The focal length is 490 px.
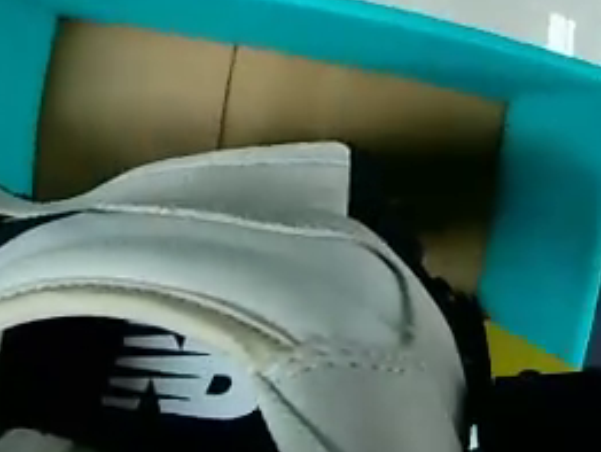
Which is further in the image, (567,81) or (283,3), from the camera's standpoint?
(567,81)

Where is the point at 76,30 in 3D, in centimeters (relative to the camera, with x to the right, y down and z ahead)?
(-17.2, -12.7, 30.6)

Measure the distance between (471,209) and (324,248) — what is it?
0.949ft

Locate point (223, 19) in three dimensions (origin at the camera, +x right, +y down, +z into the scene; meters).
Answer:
(-0.047, -0.108, 0.244)

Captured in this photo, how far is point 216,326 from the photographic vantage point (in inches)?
3.15

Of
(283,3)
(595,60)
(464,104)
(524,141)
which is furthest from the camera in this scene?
(595,60)

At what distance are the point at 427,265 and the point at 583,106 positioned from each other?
6.60 inches

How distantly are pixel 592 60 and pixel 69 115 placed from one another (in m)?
1.306

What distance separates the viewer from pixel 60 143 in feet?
1.055

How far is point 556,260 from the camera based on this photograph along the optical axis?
26.2 centimetres

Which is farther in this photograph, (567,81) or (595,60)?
(595,60)

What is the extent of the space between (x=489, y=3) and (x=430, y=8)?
16.7 centimetres

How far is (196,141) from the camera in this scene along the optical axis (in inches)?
12.91

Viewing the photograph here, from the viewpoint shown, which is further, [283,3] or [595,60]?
[595,60]

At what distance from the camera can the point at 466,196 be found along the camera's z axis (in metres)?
0.349

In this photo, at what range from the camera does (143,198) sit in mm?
125

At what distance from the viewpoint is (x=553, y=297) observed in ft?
0.854

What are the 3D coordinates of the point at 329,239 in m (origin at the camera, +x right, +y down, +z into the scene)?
(0.005, 0.003, 0.093)

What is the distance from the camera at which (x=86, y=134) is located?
0.322 metres

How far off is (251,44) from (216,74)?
0.032 meters

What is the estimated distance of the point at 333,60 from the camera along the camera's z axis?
31.6 cm

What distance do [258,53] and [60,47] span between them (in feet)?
0.499

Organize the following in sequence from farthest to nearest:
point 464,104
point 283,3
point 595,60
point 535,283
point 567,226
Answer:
point 595,60 > point 464,104 > point 535,283 > point 567,226 > point 283,3
